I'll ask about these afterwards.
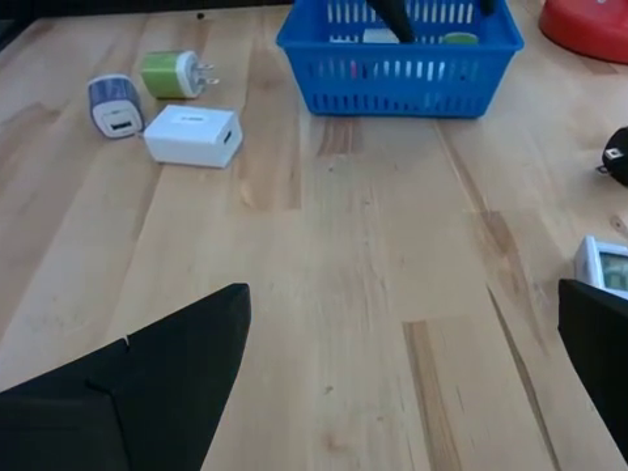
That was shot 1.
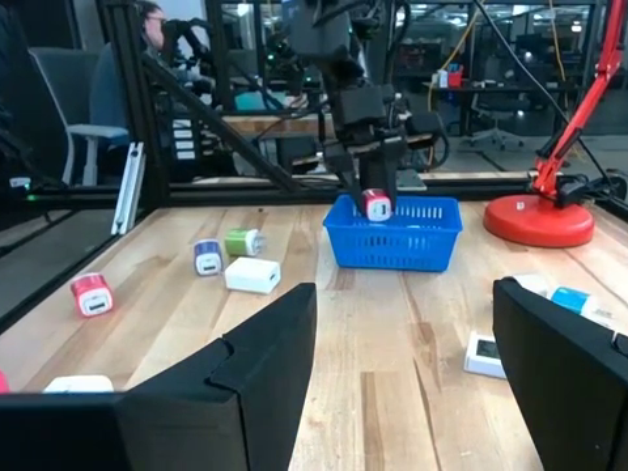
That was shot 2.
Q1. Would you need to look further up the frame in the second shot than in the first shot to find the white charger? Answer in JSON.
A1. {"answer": "no"}

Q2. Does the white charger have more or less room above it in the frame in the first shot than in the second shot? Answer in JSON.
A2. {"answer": "less"}

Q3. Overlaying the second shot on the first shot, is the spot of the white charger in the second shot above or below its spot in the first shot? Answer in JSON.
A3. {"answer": "below"}

